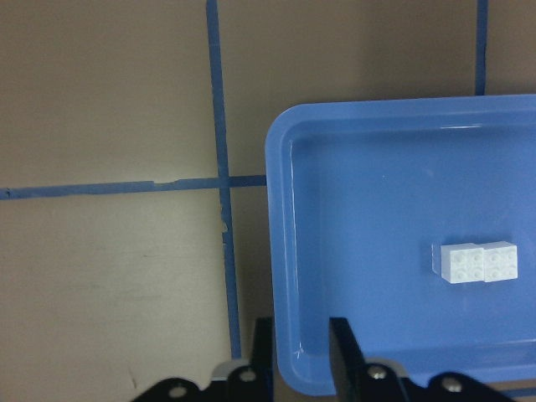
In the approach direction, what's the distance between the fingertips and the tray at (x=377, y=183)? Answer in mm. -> Approximately 243 millimetres.
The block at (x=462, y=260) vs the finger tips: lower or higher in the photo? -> Higher.
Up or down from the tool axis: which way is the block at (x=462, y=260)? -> Down.
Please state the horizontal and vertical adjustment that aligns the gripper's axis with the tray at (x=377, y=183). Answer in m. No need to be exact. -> Right: 0.10 metres; up: 0.05 metres.
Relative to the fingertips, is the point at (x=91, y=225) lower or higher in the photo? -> Higher.
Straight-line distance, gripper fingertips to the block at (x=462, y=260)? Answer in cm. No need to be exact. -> Approximately 29 centimetres.
